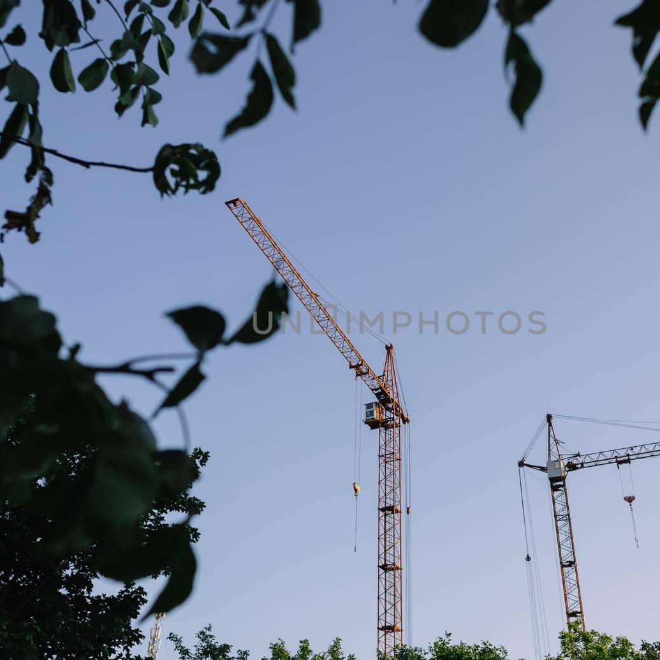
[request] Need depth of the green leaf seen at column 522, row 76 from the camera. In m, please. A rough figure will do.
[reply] Estimated at 0.82 m.
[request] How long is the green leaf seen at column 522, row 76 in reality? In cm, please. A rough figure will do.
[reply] Roughly 7 cm.
